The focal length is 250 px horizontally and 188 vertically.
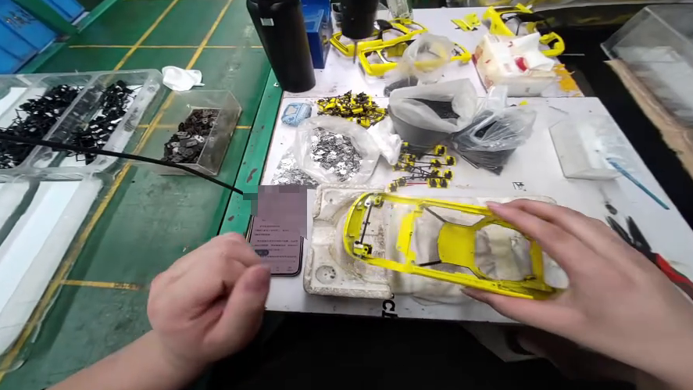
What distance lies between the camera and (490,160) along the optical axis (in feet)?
1.221

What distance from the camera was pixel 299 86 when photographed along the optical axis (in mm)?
465

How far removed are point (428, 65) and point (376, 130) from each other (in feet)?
0.840

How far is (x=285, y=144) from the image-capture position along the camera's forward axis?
41.8 cm

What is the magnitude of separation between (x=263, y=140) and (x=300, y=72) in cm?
19.1

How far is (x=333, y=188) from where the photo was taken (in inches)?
12.62

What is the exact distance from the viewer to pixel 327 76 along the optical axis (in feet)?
1.635

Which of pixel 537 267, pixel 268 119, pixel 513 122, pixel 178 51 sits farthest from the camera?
pixel 178 51

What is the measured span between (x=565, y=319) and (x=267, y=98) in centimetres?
57.5

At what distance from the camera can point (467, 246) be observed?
0.982 feet

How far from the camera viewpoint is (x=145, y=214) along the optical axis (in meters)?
0.403

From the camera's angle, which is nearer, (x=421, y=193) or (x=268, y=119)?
(x=421, y=193)

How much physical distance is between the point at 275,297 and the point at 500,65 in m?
0.627

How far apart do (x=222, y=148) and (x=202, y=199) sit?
0.402 ft

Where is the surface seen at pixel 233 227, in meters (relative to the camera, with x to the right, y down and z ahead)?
(-0.169, 0.063, 0.377)

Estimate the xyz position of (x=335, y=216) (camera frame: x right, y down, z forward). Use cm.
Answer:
(-1.4, 3.5, 31.6)

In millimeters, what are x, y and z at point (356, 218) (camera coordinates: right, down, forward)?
(10, 32, 273)

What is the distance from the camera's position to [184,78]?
493 mm

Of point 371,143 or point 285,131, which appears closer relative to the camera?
point 371,143

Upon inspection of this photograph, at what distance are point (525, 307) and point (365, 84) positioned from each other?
51.1 centimetres

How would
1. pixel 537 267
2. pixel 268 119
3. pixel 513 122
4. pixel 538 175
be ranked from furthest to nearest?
pixel 268 119 → pixel 538 175 → pixel 513 122 → pixel 537 267

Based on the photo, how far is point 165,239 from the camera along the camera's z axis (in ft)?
1.272

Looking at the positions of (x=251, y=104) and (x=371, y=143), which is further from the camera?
(x=251, y=104)
